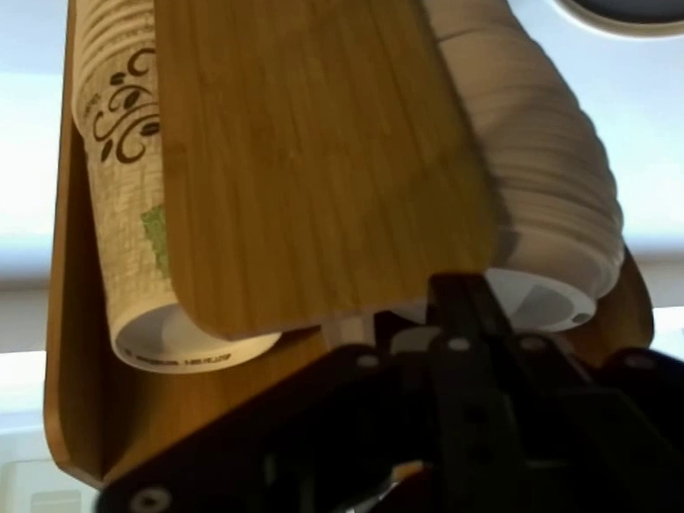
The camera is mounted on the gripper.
Taking depth into account, what's the distance between the spot at pixel (x=126, y=252) and the spot at pixel (x=532, y=16)? Use centimeters. No need to be exact.
Estimated: 61 centimetres.
Taking depth into account, what's the distance between the spot at pixel (x=246, y=465) and the spot at pixel (x=3, y=422)? Use centimeters. No need to be exact.
Estimated: 116 centimetres.
Taking depth into account, what's the distance between the spot at pixel (x=613, y=51) and the spot at pixel (x=667, y=300)? Use centimeters. No need to be exact.
Estimated: 67 centimetres.
Of the spot at pixel (x=34, y=393) and the spot at pixel (x=126, y=252), which has the smaller depth?
The spot at pixel (x=126, y=252) is closest.
What distance is the spot at pixel (x=246, y=465) from the camera at? Use centimeters. No need to be exact.
Somewhere near 9 centimetres.
